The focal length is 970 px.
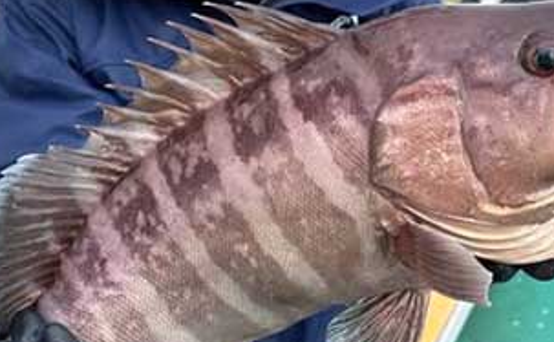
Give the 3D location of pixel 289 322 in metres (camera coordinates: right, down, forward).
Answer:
(0.02, 0.22, 1.41)

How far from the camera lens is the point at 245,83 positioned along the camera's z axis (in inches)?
54.8

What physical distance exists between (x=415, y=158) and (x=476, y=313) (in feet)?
12.0

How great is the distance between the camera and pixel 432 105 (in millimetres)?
1265

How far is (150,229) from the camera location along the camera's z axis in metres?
1.37

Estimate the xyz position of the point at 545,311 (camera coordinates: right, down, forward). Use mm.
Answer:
(1299, 678, 4710)

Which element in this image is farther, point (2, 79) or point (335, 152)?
point (2, 79)

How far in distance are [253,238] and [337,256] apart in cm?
12

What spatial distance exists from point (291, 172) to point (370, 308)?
25cm

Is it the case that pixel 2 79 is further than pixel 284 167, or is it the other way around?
pixel 2 79

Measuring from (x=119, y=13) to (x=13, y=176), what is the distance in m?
0.64

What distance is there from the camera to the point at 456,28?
1.30m

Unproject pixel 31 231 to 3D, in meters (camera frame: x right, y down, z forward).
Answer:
(-0.36, 0.09, 1.42)

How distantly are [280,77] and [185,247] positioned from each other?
0.89 ft

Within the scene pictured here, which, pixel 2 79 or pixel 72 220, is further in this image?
pixel 2 79

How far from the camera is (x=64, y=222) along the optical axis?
4.69ft

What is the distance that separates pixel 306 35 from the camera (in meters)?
1.37

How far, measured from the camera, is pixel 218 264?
134cm

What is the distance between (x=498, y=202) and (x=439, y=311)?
241 cm

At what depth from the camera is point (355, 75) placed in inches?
51.5

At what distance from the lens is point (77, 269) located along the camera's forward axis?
4.61 feet
